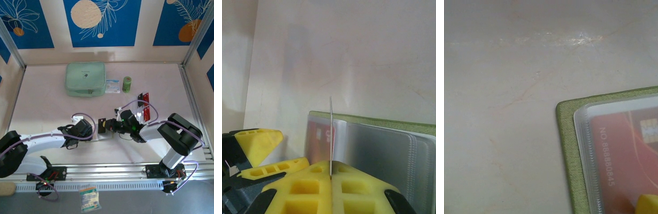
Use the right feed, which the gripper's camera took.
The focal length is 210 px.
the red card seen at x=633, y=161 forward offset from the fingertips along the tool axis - 1.2 cm.
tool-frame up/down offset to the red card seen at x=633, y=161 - 1.6 cm up.
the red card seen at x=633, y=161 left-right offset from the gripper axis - 4.5 cm to the right.
